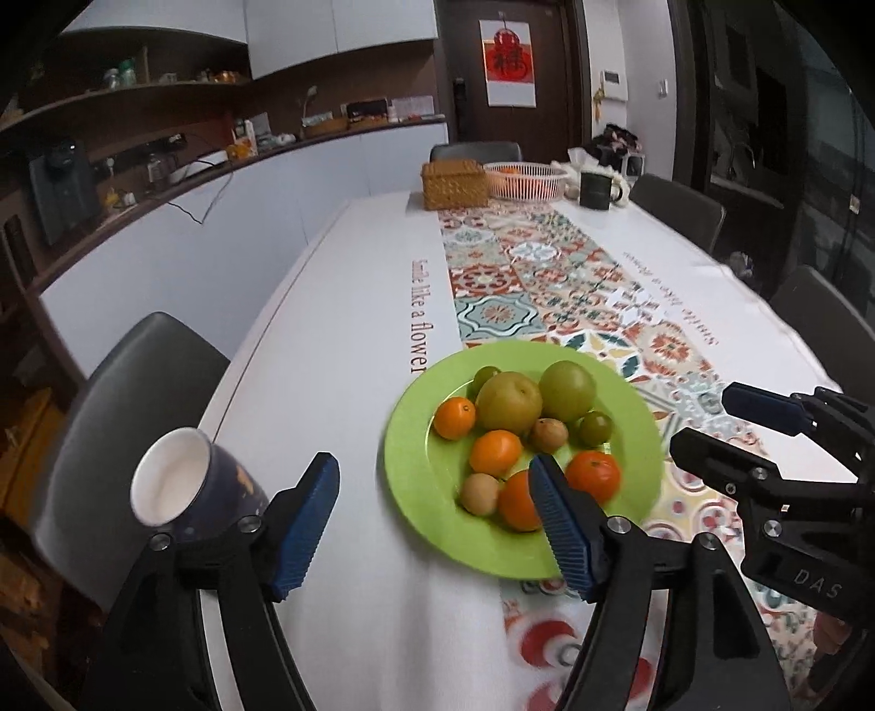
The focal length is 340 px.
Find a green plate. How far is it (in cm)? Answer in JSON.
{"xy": [426, 467], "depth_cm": 23.7}
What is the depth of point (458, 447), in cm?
25.6
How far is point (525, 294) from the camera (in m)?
0.42
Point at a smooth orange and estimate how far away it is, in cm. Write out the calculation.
Position in the image: (496, 450)
Opposite edges: (472, 446), (518, 458)
Span in pixels = √((518 - 472)² + (458 - 446)²) = 48 px
Real span ≈ 3.3 cm
Depth = focal length × real span / span in pixels = 340 × 3.3 / 48 = 23.4 cm
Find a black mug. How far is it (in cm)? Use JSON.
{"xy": [596, 186], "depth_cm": 68.3}
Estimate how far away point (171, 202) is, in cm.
68.2
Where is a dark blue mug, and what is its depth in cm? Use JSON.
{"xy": [190, 490], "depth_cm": 15.6}
